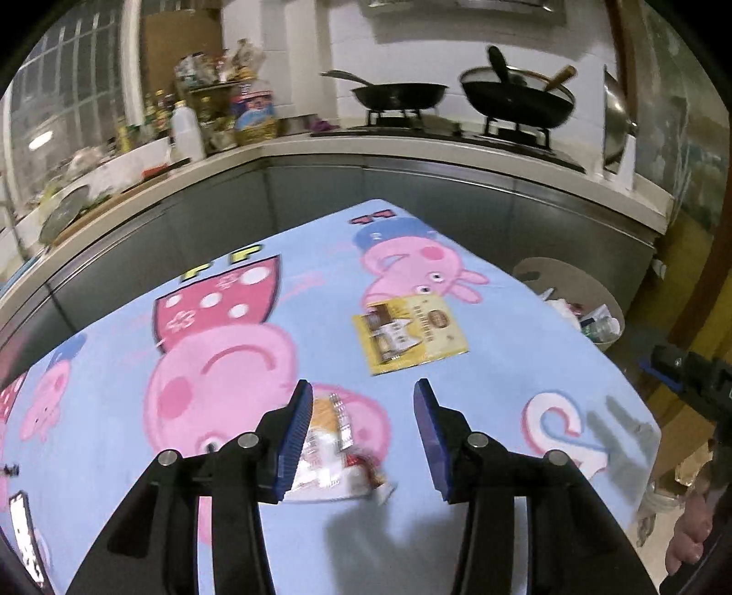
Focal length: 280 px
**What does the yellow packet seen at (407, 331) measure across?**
about 97 millimetres

